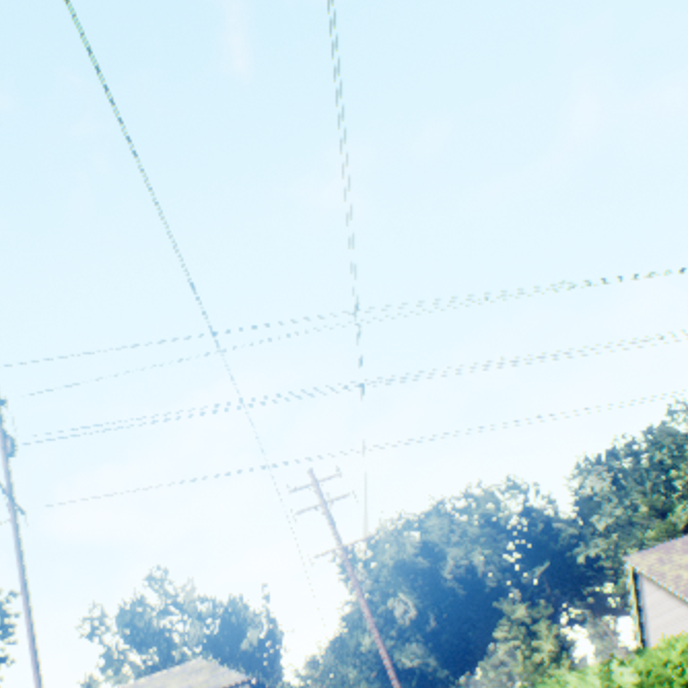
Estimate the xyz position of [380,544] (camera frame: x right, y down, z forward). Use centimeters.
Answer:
(317, 2123, 6773)

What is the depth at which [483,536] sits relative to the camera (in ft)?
257

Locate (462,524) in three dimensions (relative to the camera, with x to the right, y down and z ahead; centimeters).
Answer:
(1342, 2247, 8141)

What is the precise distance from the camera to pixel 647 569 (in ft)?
121

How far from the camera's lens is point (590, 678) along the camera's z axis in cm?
2133

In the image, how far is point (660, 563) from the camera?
37039 millimetres

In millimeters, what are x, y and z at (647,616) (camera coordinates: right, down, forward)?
(16399, 15643, 39040)

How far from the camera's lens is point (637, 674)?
71.7 feet

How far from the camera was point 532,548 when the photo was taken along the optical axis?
8314 cm

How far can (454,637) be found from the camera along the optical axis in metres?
66.9

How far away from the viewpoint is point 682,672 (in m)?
21.9

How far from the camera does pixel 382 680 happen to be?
67074 millimetres
